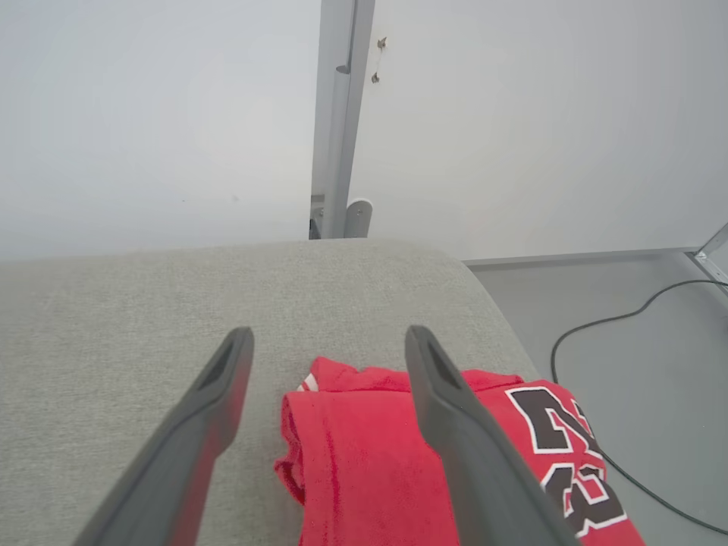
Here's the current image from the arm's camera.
Input: Do you have the garment in sight? (yes/no)
Output: Yes
Input: Is there a grey post in this image? (yes/no)
Output: Yes
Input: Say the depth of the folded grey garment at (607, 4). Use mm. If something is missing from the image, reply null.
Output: null
Input: Find the distance between point (532, 50) and the camera. Use mm.
Output: 542 mm
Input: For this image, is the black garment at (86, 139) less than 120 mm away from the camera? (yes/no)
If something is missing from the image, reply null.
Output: null
